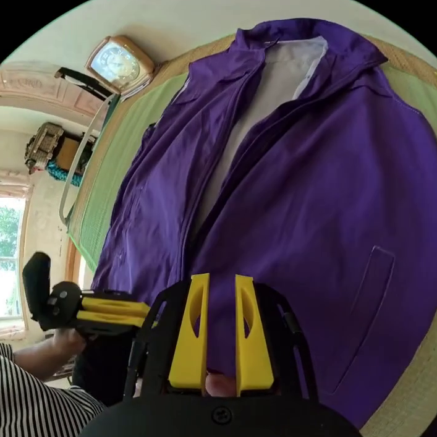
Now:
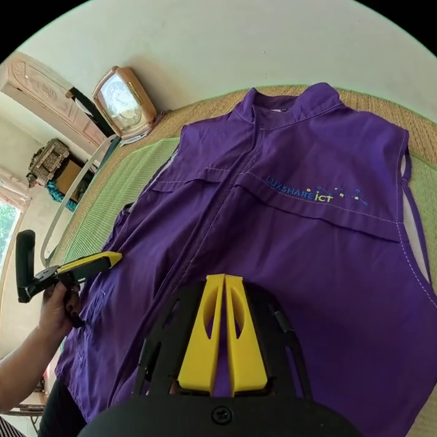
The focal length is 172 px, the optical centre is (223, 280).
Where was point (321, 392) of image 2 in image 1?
[348, 172]
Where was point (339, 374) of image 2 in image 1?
[355, 159]
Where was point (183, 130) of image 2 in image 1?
[190, 66]
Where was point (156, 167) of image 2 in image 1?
[173, 93]
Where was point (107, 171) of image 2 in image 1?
[115, 121]
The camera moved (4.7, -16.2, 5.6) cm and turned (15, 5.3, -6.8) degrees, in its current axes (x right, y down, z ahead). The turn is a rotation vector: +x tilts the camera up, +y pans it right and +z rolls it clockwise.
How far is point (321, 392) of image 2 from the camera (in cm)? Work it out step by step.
Match in image 1: (348, 172)
Lens distortion: too large to triangulate
Depth: about 12.1 cm
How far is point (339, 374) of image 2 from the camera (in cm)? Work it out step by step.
Match in image 1: (355, 159)
Lens distortion: too large to triangulate
Depth: about 11.9 cm
